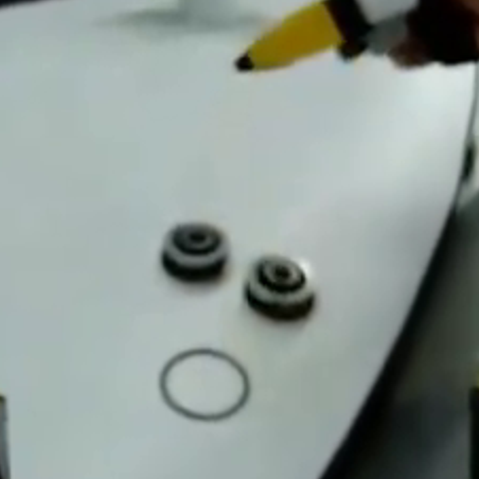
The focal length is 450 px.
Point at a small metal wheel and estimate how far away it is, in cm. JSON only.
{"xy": [198, 244], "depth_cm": 27.7}
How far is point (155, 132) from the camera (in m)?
0.45
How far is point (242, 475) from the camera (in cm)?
17.1
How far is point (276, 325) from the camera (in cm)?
25.0
